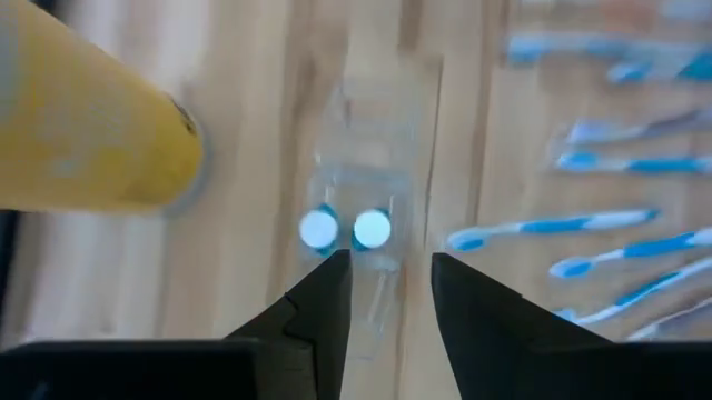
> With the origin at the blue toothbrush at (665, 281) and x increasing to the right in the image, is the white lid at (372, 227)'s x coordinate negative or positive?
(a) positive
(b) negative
b
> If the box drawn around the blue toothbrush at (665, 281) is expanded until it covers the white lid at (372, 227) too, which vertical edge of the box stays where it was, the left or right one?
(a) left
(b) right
b
